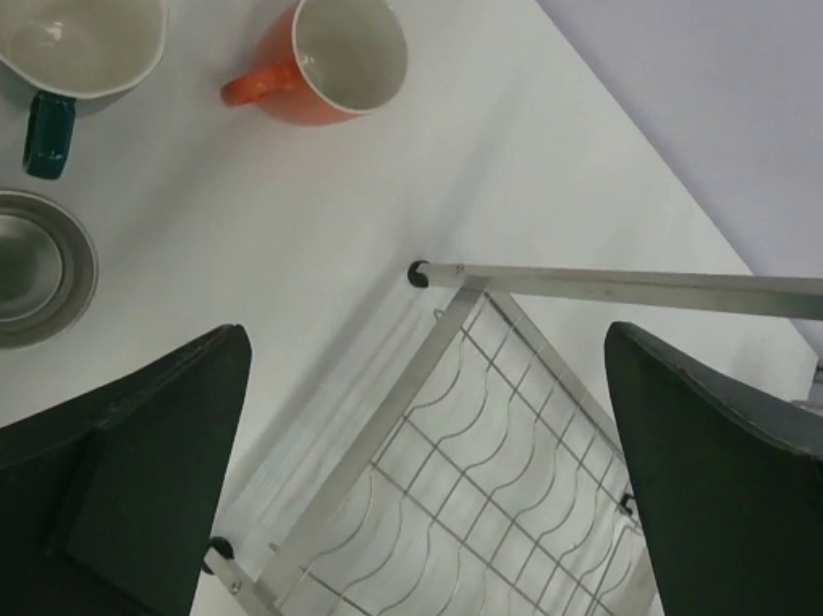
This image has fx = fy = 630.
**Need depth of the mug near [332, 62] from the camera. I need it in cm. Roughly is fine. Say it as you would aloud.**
forty-five centimetres

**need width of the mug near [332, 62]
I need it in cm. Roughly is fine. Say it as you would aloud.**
eleven centimetres

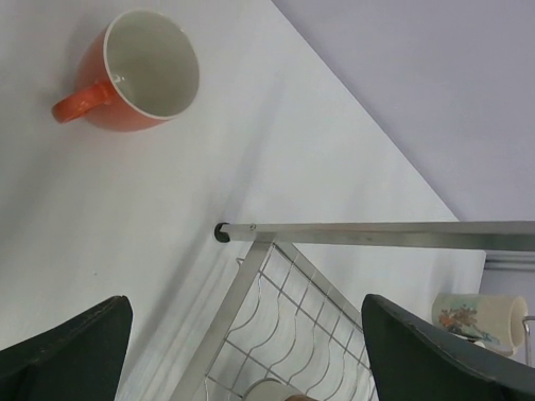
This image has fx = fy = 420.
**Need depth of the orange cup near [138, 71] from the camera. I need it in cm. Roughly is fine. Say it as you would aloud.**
thirty-seven centimetres

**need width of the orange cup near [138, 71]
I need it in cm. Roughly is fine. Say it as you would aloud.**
eight centimetres

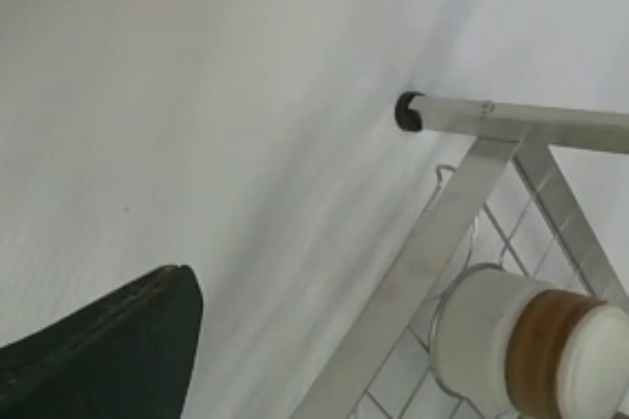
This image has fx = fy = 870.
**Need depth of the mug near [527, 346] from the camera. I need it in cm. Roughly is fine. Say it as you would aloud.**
forty-three centimetres

